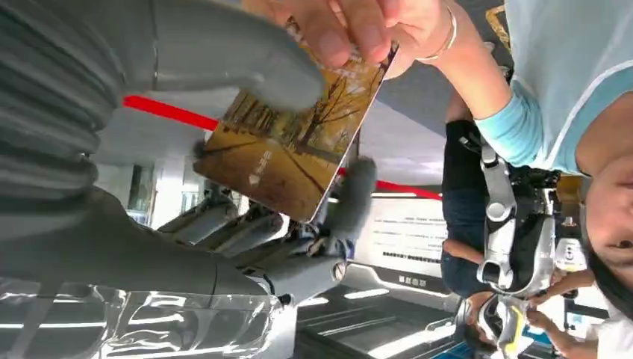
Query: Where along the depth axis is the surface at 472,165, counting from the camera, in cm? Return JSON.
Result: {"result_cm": 182.0}
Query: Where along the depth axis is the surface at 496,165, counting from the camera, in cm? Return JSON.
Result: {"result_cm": 152.2}
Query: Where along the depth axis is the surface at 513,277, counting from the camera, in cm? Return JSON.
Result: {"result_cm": 154.8}
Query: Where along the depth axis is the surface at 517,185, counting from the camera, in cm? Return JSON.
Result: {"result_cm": 161.1}
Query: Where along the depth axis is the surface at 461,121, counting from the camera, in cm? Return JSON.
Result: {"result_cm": 189.4}
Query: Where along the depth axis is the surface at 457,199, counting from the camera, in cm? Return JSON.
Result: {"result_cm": 191.0}
